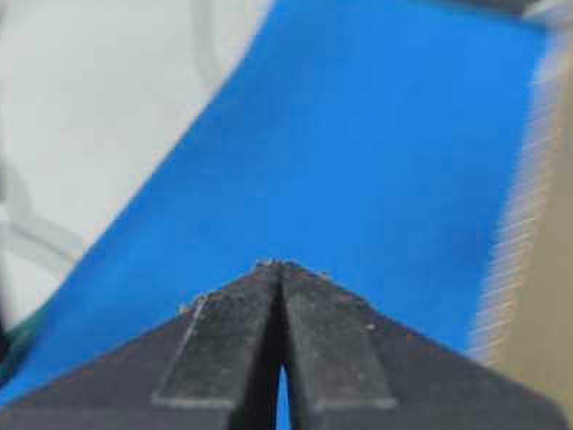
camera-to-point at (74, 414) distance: 9.4 cm
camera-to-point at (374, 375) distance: 10.5 cm
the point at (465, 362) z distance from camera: 10.8 cm
